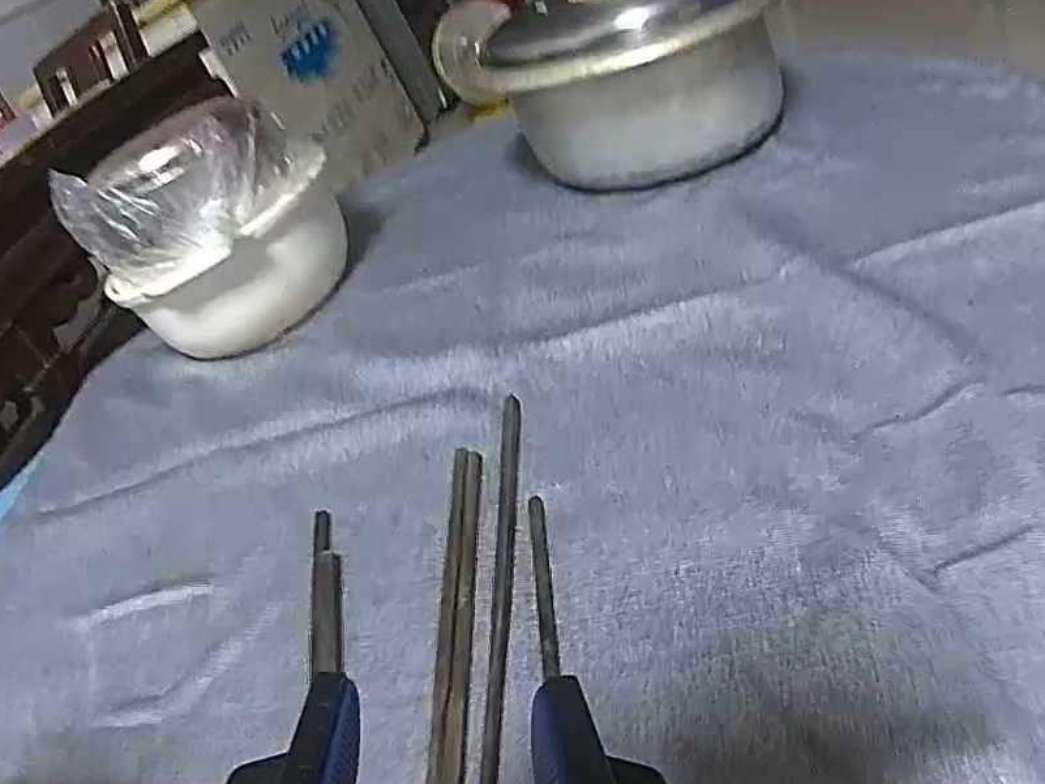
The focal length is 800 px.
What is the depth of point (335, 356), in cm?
46.6
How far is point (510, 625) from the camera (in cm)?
27.5
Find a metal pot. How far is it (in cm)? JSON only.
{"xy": [643, 75], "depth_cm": 38.9}
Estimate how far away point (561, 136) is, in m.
0.451
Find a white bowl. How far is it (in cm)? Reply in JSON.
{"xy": [281, 269], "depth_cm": 49.2}
